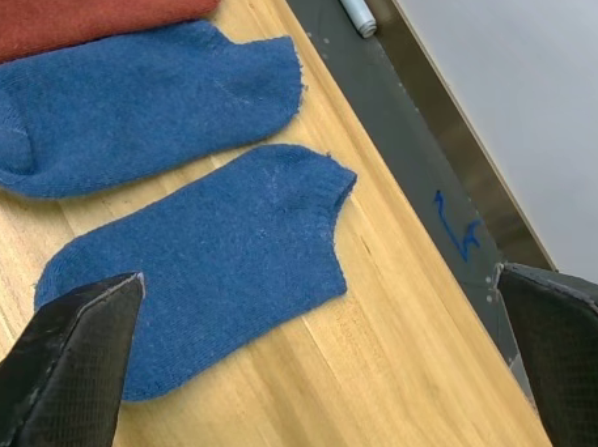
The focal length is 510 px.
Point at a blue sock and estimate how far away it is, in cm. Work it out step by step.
Position in the image: (233, 252)
Endpoints: (171, 194), (246, 341)
Apparent size = sqrt((246 - 171)**2 + (341 - 194)**2) = 165 px
Real size ~ 8.1 cm
Depth = focal length * real size / apparent size = 510 * 8.1 / 165 = 25.0 cm
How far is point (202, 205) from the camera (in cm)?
25.8
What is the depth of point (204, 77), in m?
0.288
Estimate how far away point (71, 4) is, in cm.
27.0
